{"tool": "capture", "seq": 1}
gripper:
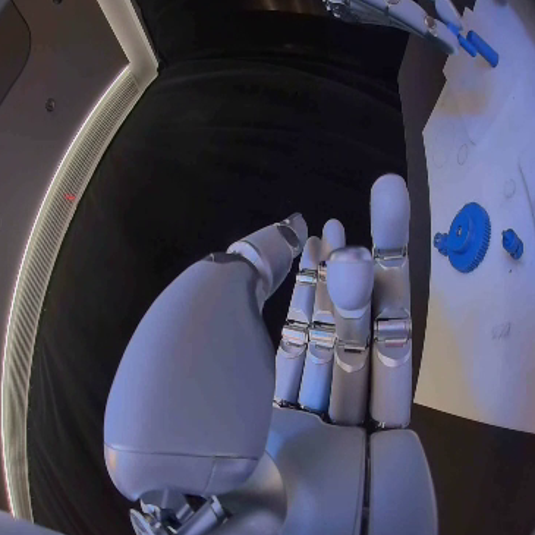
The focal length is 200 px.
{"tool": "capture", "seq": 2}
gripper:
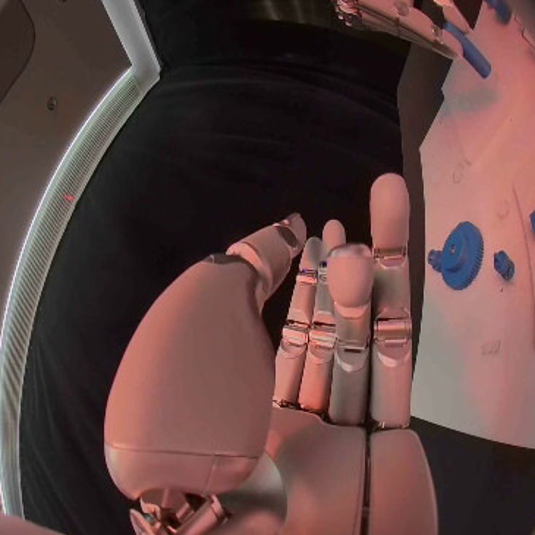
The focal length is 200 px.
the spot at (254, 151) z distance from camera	76 cm
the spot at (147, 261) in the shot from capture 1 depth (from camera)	71 cm
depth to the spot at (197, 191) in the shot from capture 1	74 cm
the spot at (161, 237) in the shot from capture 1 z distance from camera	72 cm
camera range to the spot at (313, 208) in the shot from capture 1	61 cm
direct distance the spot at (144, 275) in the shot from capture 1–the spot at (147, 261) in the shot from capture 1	4 cm
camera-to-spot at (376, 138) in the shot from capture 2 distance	68 cm
